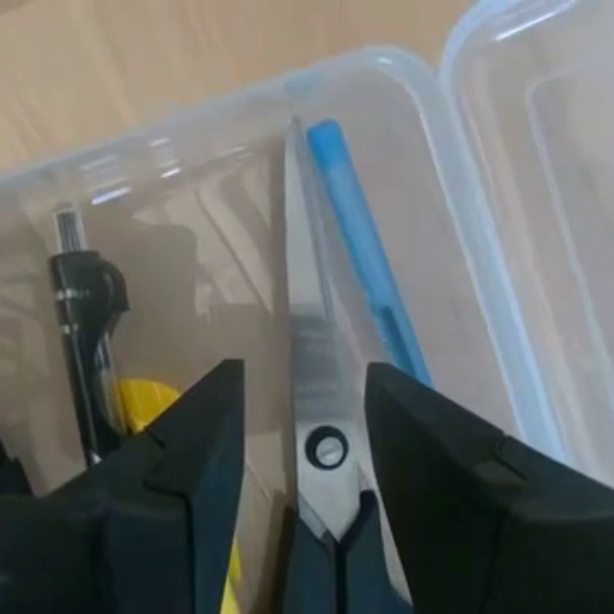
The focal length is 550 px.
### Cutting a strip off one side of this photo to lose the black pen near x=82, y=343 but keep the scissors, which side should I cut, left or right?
Left.

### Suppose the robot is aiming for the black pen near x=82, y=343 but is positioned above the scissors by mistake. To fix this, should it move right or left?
Left.

